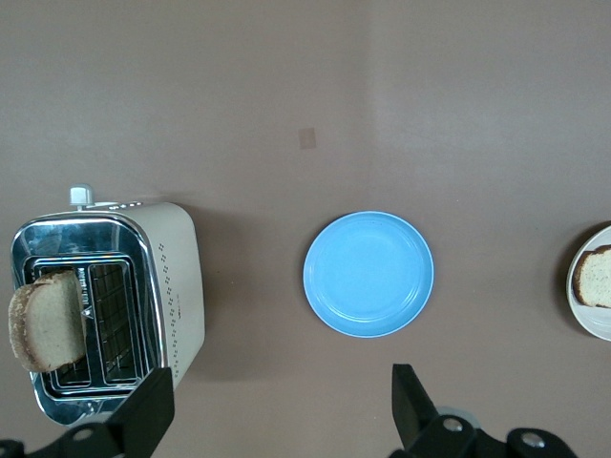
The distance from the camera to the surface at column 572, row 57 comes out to 21.0 inches.
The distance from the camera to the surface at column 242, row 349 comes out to 23.6 inches.
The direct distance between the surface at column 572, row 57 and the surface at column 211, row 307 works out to 25.9 inches.
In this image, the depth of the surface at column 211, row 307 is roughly 23.1 inches.
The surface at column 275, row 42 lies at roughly 20.7 inches from the camera.
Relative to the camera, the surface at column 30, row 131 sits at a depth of 21.2 inches.
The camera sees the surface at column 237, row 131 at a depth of 21.4 inches.
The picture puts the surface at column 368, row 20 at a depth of 20.5 inches.
